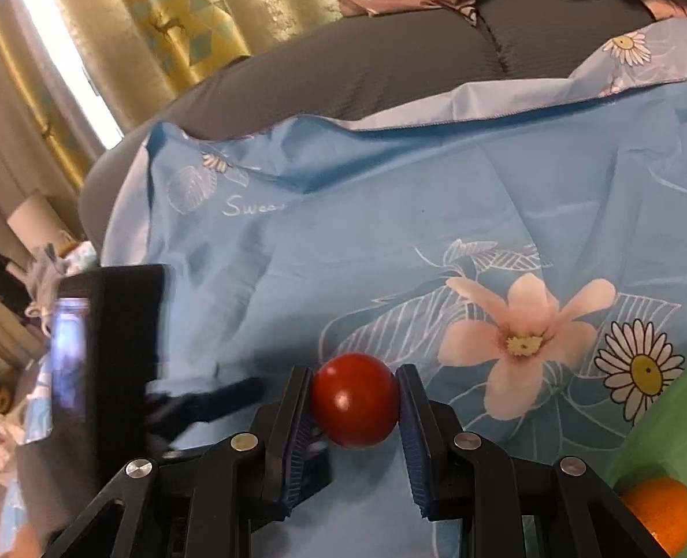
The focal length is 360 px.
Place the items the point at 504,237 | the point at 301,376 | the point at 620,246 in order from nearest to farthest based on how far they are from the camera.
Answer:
the point at 301,376 < the point at 620,246 < the point at 504,237

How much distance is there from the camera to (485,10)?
34.2 centimetres

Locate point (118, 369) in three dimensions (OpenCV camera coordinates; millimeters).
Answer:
(-67, 26, 88)

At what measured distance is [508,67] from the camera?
1.178ft

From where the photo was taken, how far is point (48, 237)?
83.4 centimetres

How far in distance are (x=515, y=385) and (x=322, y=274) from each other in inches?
7.61

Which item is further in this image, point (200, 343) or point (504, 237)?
point (200, 343)

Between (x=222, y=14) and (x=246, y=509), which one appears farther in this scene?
(x=222, y=14)

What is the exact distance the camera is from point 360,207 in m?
0.371

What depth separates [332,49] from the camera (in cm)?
39.9

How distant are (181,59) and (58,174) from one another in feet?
2.093

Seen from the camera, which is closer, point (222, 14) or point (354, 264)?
point (354, 264)

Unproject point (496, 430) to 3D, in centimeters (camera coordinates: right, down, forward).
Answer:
(6.4, 6.3, 13.0)

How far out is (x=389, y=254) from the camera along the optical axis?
0.959ft

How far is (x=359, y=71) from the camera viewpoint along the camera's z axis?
0.394m

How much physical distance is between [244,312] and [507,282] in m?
0.211

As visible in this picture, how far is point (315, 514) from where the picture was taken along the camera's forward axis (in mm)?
167

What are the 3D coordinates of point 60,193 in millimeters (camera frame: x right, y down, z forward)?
(-993, -303, 932)

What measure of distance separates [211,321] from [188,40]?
0.803 m

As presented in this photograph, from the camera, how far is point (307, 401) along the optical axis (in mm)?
102

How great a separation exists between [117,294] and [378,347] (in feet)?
0.500

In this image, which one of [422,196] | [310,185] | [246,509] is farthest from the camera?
[310,185]

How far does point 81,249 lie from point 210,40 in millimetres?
601
